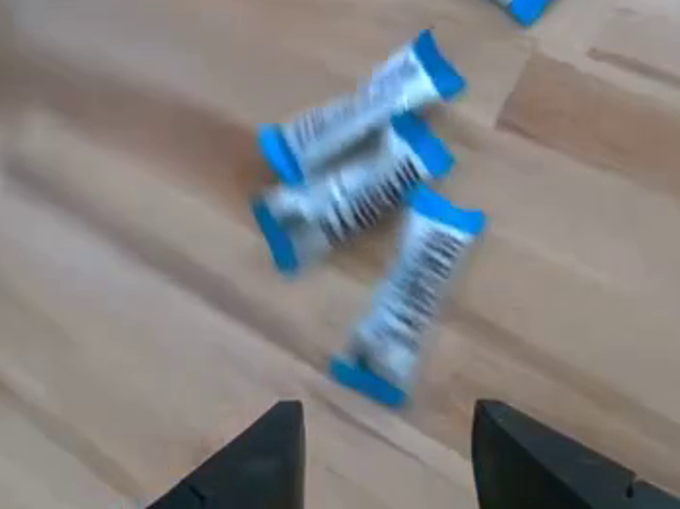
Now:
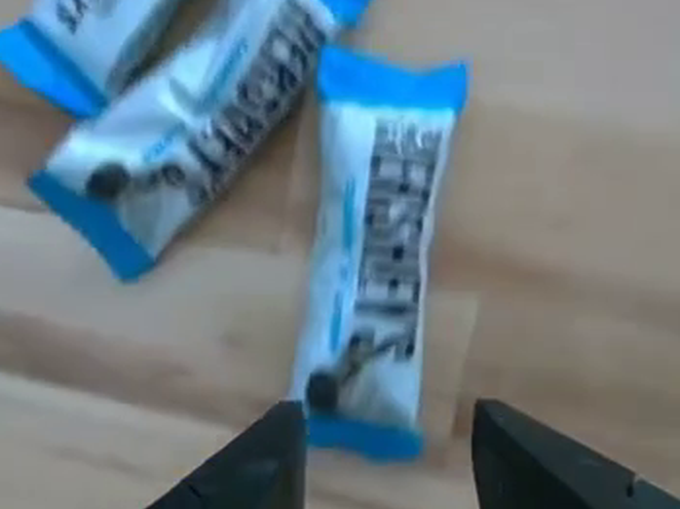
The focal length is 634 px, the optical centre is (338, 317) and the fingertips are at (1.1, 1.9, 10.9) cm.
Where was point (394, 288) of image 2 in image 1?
[416, 311]
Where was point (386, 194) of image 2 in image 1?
[427, 264]
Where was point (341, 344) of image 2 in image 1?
[380, 332]
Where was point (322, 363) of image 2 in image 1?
[366, 339]
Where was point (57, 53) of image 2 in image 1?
[287, 149]
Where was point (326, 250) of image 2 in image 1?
[385, 284]
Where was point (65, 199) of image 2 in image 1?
[268, 223]
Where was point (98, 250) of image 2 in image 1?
[273, 253]
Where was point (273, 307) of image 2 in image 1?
[351, 308]
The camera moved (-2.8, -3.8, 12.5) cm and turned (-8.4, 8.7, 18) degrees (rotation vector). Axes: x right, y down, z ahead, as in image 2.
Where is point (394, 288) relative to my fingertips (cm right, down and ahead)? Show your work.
In image 1: (416, 311)
Lens distortion: small
Corrected for the turn = (416, 311) rotated by (8.4, -8.7, -18) degrees = (301, 210)
Shift in x = 301 - 394 = -93 px
Pixels from centre = 301 - 338 = -37 px
Depth = (focal length × move right - pixels from centre × move ahead) / shift = (634 × (-2.8) - (-37) × 12.5) / (-93) = (-1775.2 - (-462.5)) / (-93) = -1312.7 / (-93) = 14.1 cm
Right of the camera = (x - centre x) × depth / focal length = (394 - 338) × 14.1 / 634 = 1.2 cm
Down from the camera = (y - centre y) × depth / focal length = (288 - 317) × 14.1 / 634 = -0.6 cm
From the fingertips = (right, down, depth) - fingertips = (1.2, -0.6, 14.1) - (1.1, 1.9, 10.9) = (0.1, -2.5, 3.2) cm
Between the fingers? no
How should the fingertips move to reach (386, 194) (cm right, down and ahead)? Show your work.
In image 1: (427, 264)
Lens distortion: small
Corrected for the turn = (427, 264) rotated by (8.4, -8.7, -18) degrees = (297, 160)
Shift in x = 297 - 386 = -89 px
Pixels from centre = 297 - 338 = -41 px
Depth = (focal length × move right - pixels from centre × move ahead) / shift = (634 × (-2.8) - (-41) × 12.5) / (-89) = (-1775.2 - (-512.5)) / (-89) = -1262.7 / (-89) = 14.2 cm
Right of the camera = (x - centre x) × depth / focal length = (386 - 338) × 14.2 / 634 = 1.1 cm
Down from the camera = (y - centre y) × depth / focal length = (194 - 317) × 14.2 / 634 = -2.8 cm
From the fingertips = (right, down, depth) - fingertips = (1.1, -2.8, 14.2) - (1.1, 1.9, 10.9) = (0.0, -4.7, 3.3) cm
Between the fingers? no
